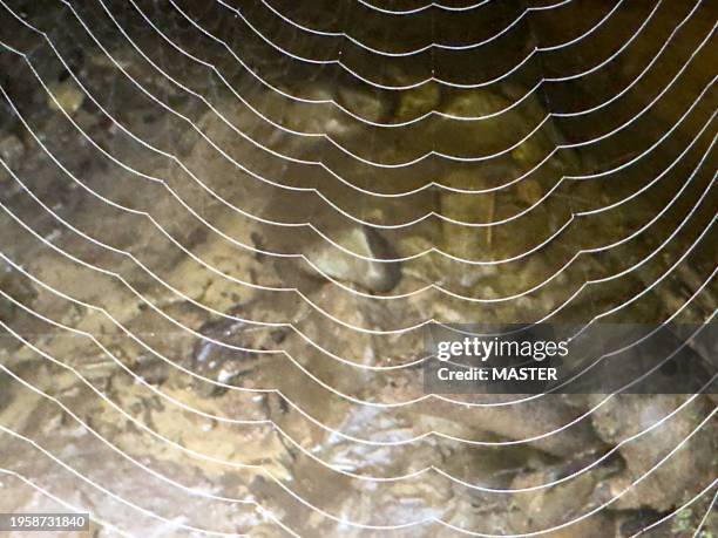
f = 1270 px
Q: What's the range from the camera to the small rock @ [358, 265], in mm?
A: Close to 1510 millimeters.
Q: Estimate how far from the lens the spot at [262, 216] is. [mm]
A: About 1541 millimeters from the camera.
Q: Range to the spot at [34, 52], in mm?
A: That's 1615 millimeters.
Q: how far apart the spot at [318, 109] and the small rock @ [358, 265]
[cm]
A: That's roughly 23.4 centimeters.
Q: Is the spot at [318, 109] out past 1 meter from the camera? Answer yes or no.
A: Yes
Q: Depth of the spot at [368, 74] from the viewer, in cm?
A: 164.7 centimeters from the camera.
